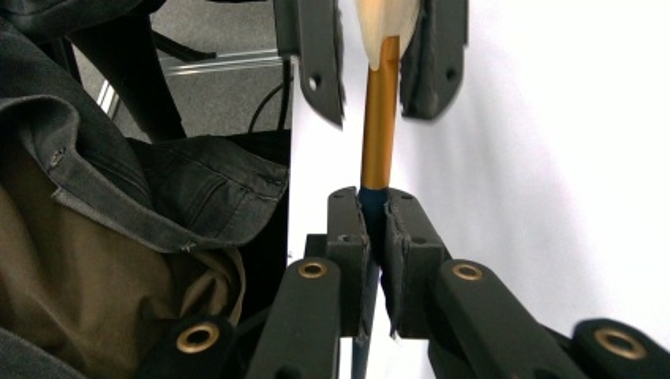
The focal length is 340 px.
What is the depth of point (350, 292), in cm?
7.8
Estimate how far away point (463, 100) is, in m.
0.25
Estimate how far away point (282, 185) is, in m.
0.34
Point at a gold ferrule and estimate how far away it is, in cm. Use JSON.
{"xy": [383, 78], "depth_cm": 8.2}
